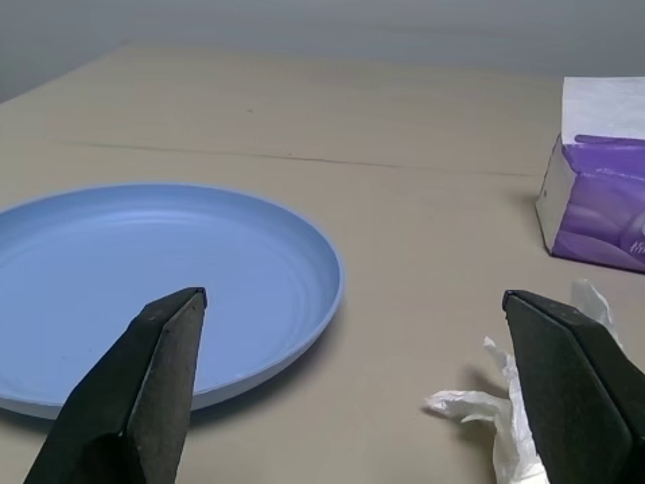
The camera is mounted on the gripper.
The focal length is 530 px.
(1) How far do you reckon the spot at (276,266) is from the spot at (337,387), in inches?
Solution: 3.2 inches
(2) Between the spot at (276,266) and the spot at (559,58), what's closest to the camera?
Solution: the spot at (276,266)
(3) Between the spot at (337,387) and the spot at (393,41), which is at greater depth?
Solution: the spot at (393,41)
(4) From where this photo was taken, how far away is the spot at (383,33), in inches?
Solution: 47.7 inches
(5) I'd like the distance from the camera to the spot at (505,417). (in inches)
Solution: 7.3 inches
